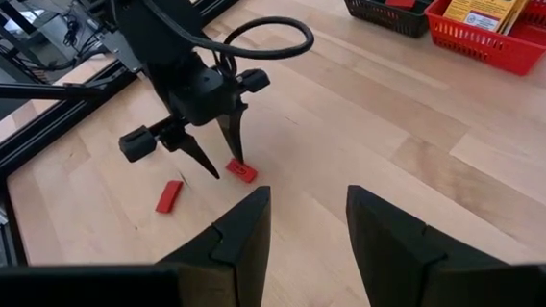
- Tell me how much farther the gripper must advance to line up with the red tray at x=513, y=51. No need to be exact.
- About 0.29 metres, forward only.
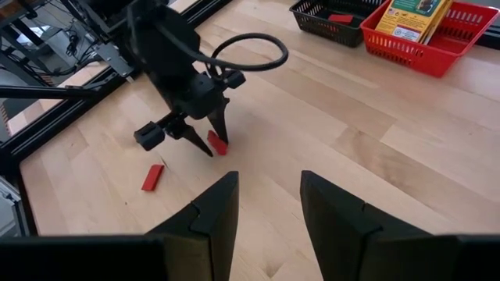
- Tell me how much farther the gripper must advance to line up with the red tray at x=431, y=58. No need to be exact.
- About 0.30 metres, forward only.
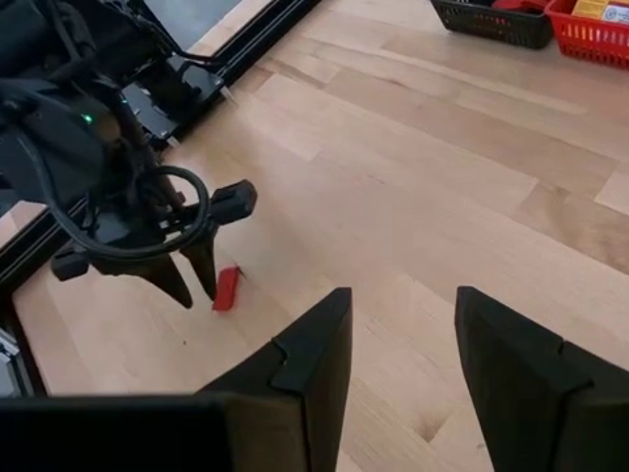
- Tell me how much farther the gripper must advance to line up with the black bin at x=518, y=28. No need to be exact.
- About 0.41 metres, forward only.
